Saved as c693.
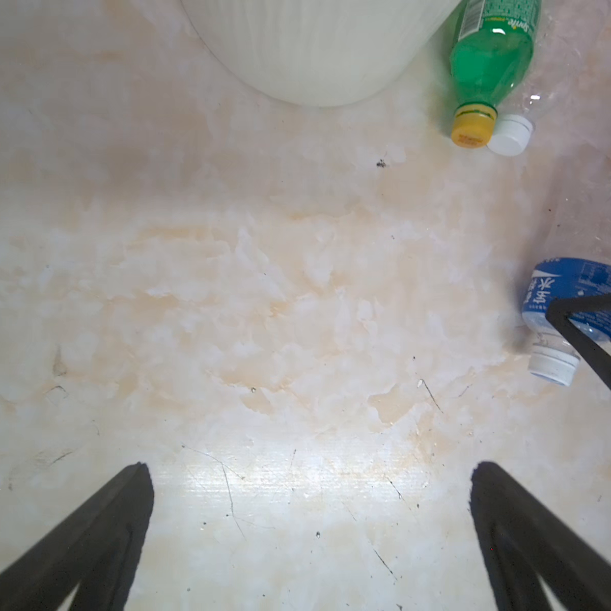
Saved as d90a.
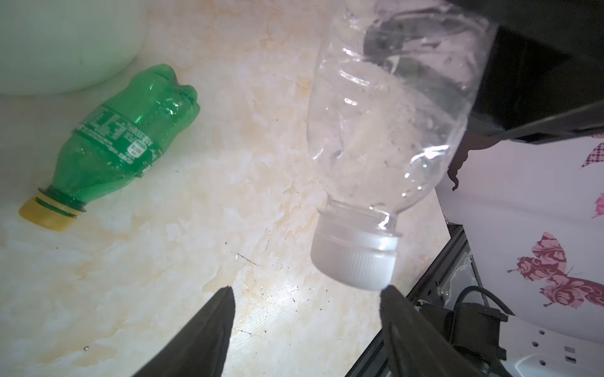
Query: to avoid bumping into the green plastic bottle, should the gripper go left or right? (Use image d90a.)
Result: right
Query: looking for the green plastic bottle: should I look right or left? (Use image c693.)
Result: right
